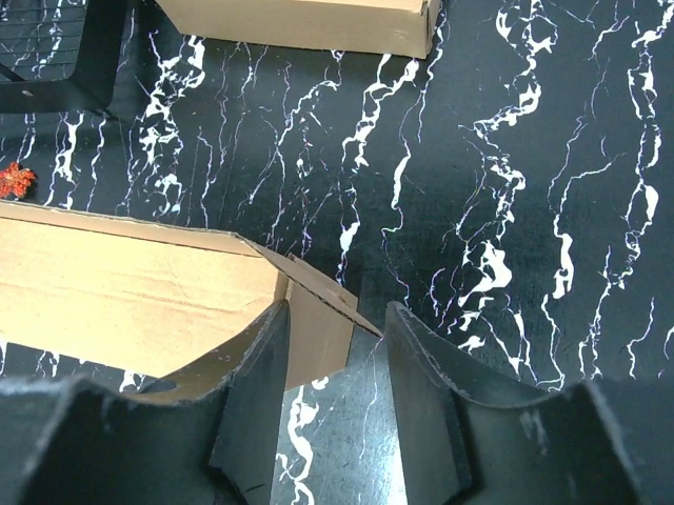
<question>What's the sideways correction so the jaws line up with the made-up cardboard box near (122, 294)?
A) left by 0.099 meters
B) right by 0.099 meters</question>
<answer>A</answer>
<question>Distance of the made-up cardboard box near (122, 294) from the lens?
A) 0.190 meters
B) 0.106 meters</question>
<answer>A</answer>
